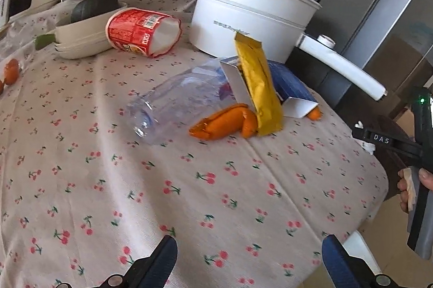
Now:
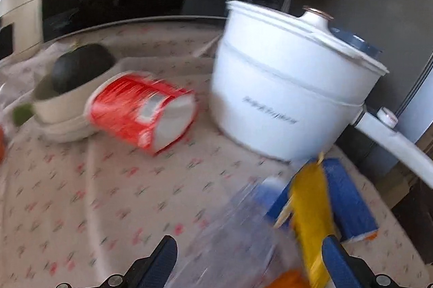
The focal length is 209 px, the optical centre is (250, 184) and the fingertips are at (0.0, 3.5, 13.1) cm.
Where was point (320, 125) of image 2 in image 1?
[269, 38]
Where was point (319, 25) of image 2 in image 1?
out of view
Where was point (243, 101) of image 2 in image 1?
[213, 23]
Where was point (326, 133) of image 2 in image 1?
[276, 45]
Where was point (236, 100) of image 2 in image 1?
[208, 24]
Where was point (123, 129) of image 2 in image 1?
[129, 35]
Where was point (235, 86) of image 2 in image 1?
[207, 15]
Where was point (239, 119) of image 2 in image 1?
[209, 36]
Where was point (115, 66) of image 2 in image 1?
[122, 8]
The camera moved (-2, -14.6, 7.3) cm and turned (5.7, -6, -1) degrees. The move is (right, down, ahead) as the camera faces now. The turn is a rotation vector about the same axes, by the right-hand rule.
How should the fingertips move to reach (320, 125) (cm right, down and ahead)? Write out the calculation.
Match in image 1: (269, 38)
Lens distortion: too large to triangulate
Estimated depth ≈ 23.4 cm
Right of the camera ≈ 8.4 cm
Down from the camera ≈ -7.1 cm
Offset = (right, down, depth) − fingertips = (8.4, -7.1, 23.4) − (0.0, 3.5, 13.1) = (8.4, -10.6, 10.3) cm
Between the fingers? no
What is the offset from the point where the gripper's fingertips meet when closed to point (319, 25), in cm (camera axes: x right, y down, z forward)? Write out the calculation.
Match in image 1: out of view, so can't triangulate
Estimated depth ≈ 20.3 cm
Right of the camera ≈ 9.0 cm
Down from the camera ≈ -20.7 cm
Offset = (right, down, depth) − fingertips = (9.0, -20.7, 20.3) − (0.0, 3.5, 13.1) = (9.0, -24.2, 7.2) cm
Between the fingers? no
